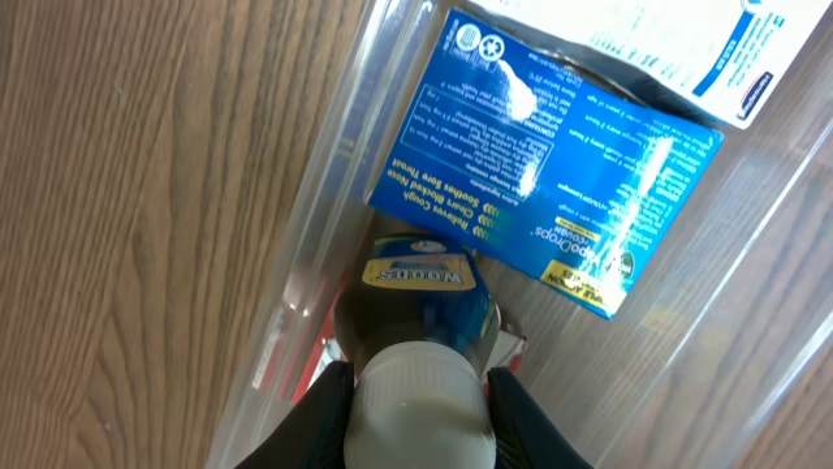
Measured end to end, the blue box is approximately 10.4 cm.
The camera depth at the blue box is 15.4 cm.
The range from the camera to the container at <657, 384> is 21.7 cm.
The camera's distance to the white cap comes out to 7.4 cm.
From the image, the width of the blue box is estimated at 7.0 cm.
